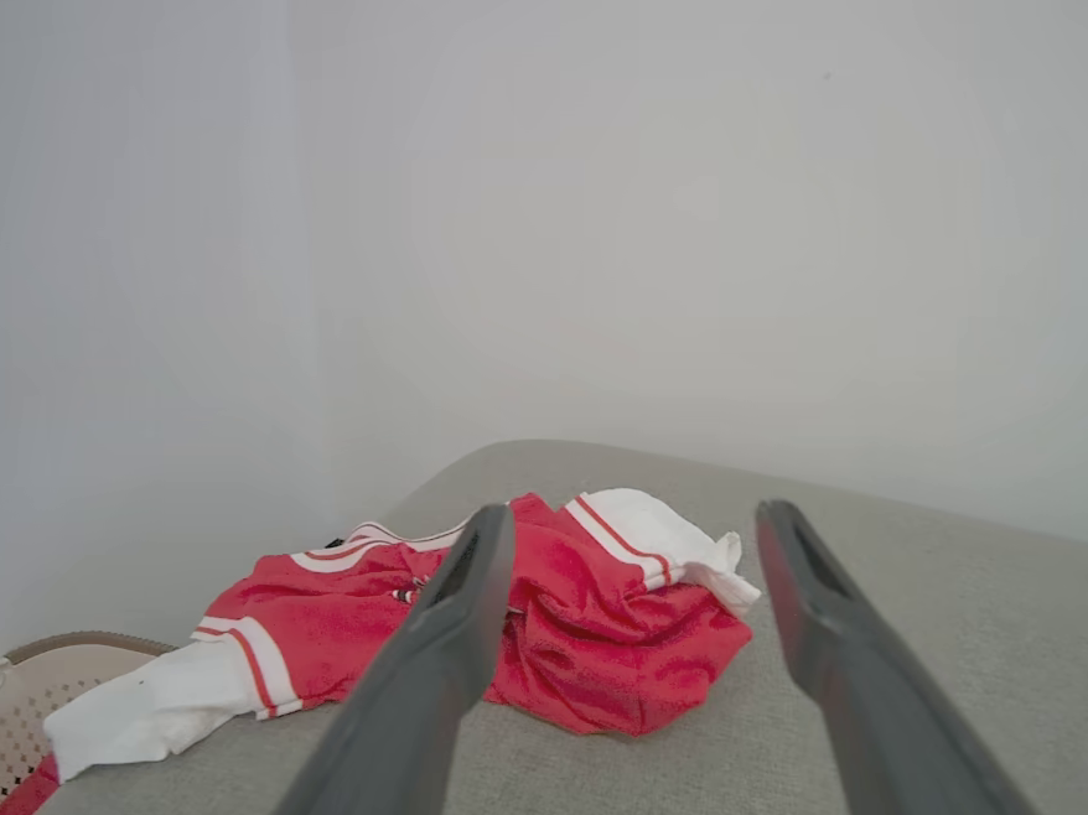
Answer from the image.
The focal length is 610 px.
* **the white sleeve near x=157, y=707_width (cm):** 4.1
